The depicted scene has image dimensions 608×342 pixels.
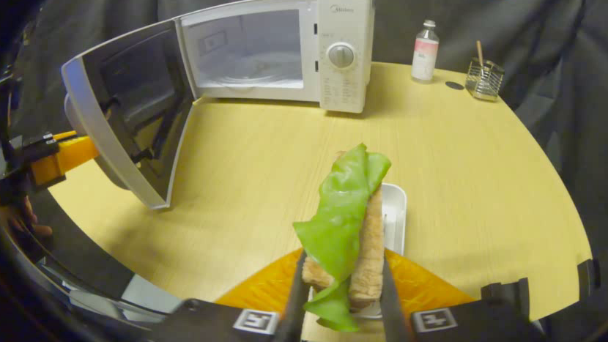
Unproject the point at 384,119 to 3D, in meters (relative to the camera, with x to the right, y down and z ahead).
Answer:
(0.151, -0.111, 0.414)

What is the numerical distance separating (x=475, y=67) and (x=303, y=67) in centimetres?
46.3

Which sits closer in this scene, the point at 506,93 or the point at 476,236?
the point at 476,236

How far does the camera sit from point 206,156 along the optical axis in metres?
0.381

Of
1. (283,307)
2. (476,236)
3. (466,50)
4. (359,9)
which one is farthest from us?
(466,50)

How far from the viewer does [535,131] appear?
57.4 cm

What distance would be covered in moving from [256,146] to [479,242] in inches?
14.55

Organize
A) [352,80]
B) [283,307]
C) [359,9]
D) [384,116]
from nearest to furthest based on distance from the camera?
[283,307], [359,9], [352,80], [384,116]

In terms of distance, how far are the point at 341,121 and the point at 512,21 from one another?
2.217 ft

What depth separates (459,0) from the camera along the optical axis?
379mm

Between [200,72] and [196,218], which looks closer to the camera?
[196,218]

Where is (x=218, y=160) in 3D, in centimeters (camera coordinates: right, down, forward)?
(-14.2, -1.8, 37.2)

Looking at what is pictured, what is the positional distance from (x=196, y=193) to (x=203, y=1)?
2.639 ft

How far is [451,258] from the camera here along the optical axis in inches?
8.48

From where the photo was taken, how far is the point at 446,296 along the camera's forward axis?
74 millimetres

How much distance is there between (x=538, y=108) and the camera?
51.9 centimetres

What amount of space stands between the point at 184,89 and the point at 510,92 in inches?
39.46

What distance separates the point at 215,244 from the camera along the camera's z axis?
26.5cm

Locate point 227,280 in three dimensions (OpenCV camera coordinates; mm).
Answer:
(-92, 140, 230)

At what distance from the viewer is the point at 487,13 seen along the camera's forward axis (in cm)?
36.8

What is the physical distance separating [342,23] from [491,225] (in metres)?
0.396

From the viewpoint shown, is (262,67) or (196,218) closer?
(196,218)

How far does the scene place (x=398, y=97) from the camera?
0.468 m
